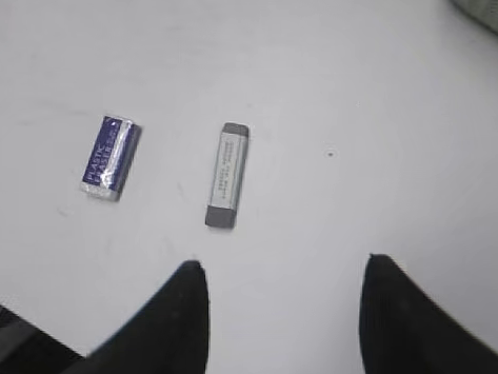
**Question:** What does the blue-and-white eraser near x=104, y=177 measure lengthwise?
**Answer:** 4.8 centimeters

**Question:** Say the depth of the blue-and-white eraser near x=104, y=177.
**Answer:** 30.0 centimeters

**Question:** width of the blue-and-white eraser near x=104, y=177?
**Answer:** 2.1 centimeters

